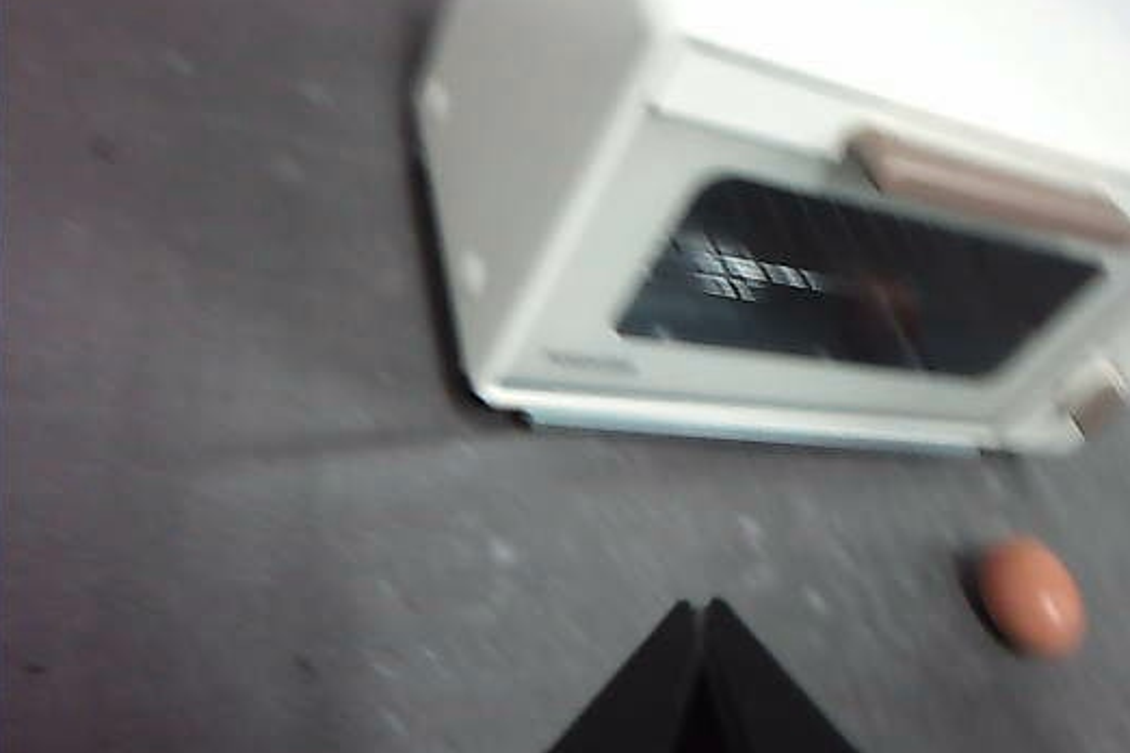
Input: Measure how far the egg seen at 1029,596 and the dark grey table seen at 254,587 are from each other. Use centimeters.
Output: The distance is about 34.3cm.
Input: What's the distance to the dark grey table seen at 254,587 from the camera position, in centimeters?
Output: The camera is 32.9cm from the dark grey table seen at 254,587.
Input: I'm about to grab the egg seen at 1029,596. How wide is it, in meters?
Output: Roughly 0.046m.
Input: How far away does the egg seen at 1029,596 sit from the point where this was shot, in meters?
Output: 0.478m.
